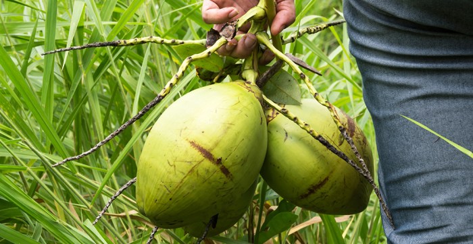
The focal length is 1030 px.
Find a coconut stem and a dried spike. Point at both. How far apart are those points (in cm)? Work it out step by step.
Coconut stem: at (153, 102), depth ≈ 149.2 cm
Dried spike: at (330, 109), depth ≈ 153.2 cm
Offset across the image ≈ 26.2 cm
Depth offset = 153.2 - 149.2 = 4.0 cm
Straight-line distance = sqrt(offset across the image^2 + depth offset^2) = sqrt(26.2^2 + 4.0^2) = 26.5 cm
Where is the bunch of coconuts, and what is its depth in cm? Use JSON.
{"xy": [234, 160], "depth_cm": 151.2}
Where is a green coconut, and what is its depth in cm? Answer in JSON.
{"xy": [201, 154], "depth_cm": 149.6}
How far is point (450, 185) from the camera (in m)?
1.571
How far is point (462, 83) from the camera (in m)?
1.598
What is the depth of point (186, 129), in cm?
150.8
